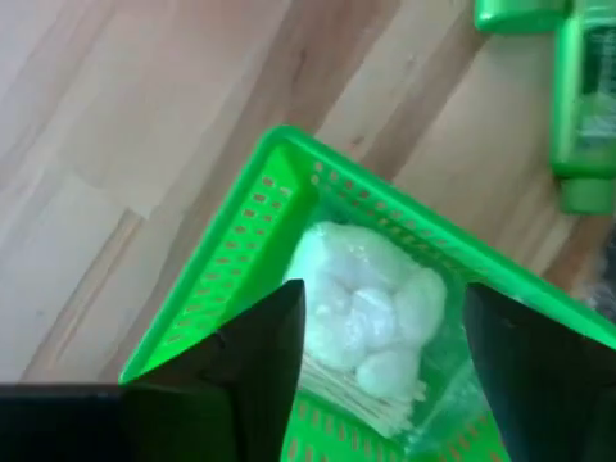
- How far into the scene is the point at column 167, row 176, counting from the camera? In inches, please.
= 8.1
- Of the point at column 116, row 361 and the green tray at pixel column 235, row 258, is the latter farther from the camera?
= Nope.
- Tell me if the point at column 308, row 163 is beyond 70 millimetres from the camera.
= Yep.
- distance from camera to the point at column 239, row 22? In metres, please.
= 0.200
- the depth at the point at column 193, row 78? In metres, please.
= 0.203
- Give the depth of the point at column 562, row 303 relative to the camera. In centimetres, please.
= 14.6
